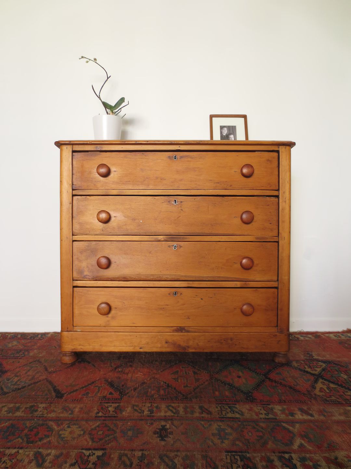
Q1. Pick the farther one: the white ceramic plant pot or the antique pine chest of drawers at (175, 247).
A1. the white ceramic plant pot

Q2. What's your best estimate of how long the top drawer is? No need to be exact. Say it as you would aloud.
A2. eighty-one centimetres

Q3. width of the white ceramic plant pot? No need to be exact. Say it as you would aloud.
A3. twelve centimetres

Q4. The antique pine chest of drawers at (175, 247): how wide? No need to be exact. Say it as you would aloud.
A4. ninety centimetres

